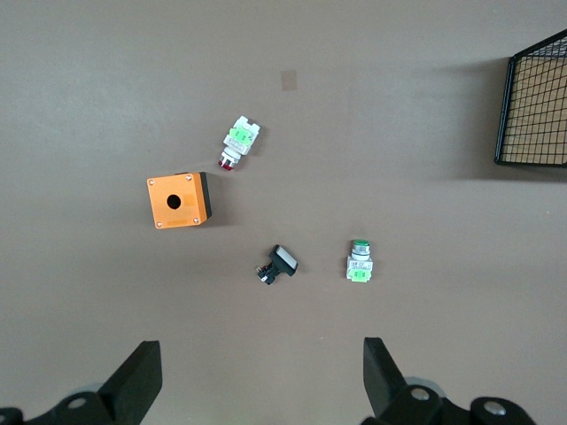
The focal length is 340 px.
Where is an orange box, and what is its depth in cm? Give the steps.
Pixel: (180, 199)
Edges: (152, 204), (209, 196)
Size in the image = √((209 - 152)² + (204 - 196)²) = 58 px
Physical size ≈ 8.5 cm
Depth = focal length · physical size / size in the image = 340 · 8.5 / 58 = 49.8 cm
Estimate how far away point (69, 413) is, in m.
0.098
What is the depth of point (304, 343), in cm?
60.5
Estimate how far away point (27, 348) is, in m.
0.641
